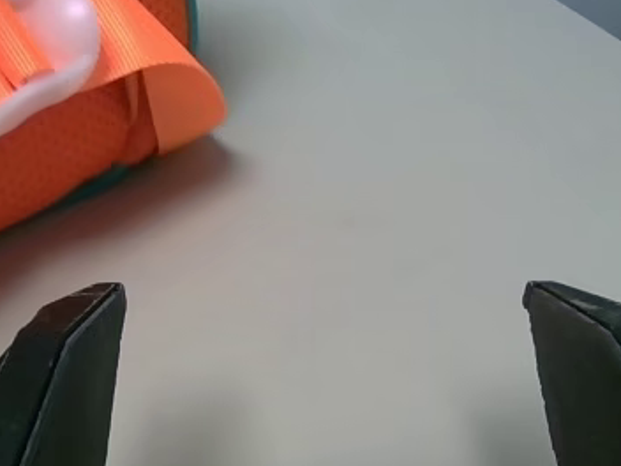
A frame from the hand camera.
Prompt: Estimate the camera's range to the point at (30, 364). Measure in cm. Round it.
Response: ~9 centimetres

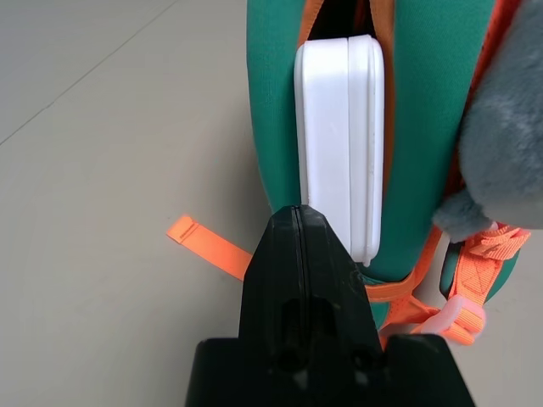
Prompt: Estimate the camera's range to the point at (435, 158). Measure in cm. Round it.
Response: ~11 centimetres

